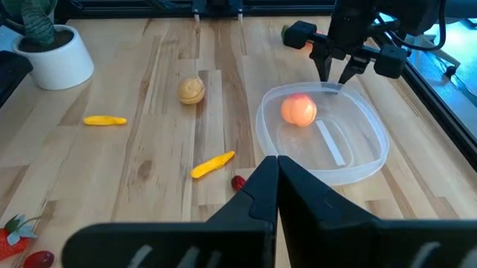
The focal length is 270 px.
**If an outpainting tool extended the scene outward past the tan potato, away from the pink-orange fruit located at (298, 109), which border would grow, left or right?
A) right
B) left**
B)

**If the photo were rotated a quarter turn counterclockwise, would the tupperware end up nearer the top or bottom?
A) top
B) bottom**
A)

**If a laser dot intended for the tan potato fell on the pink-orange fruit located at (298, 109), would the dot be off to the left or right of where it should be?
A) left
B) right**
B)

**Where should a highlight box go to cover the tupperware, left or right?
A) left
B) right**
B)

